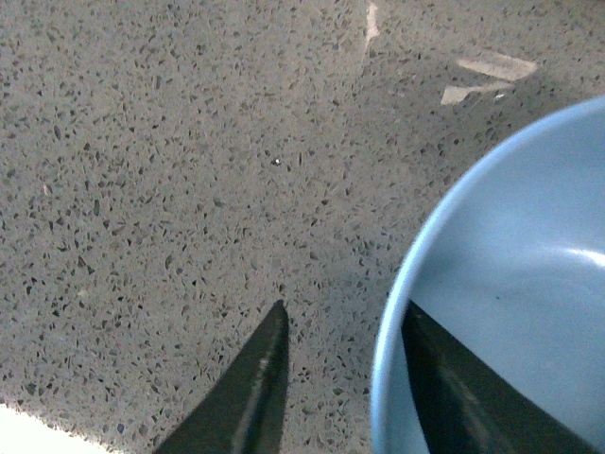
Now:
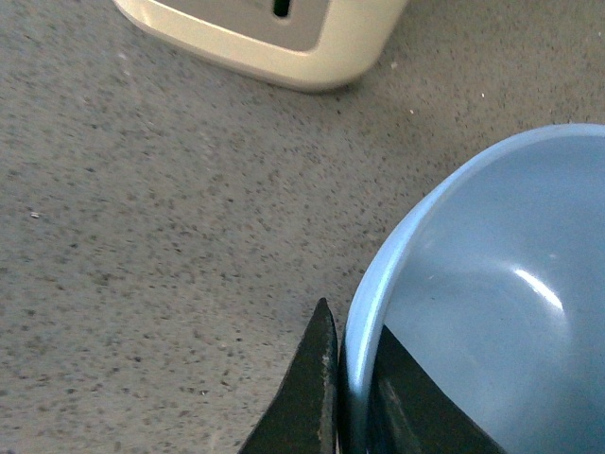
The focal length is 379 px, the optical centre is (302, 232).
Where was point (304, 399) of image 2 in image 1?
on the gripper
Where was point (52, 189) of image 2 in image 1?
[293, 129]
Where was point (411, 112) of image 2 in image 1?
out of view
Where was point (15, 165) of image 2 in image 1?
[247, 98]
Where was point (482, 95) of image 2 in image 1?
out of view
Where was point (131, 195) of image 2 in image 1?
[391, 138]
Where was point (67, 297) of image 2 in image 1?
[327, 270]
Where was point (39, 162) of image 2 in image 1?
[274, 93]
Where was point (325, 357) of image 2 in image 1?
on the gripper
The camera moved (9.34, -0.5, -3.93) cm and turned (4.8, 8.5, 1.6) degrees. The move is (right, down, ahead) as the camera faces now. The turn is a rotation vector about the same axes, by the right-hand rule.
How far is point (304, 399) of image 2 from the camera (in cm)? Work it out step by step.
Same point in image 1: it moves with the camera, so can't triangulate
Estimated depth ≈ 6.5 cm
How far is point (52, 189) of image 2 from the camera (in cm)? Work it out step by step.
Same point in image 1: (293, 129)
Lens distortion: small
With the camera's turn undone = (293, 129) rotated by (-4.8, -8.5, -1.6) degrees = (234, 162)
Disparity in x = 234 - 52 = 182 px
Pixels from centre = 234 - 302 = -68 px
Depth = (focal length × move right - pixels from centre × move ahead) / disparity = (379 × 9.34 - (-68) × (-3.93)) / 182 = (3539.86 - 267.24) / 182 = 3272.62 / 182 = 18.0 cm
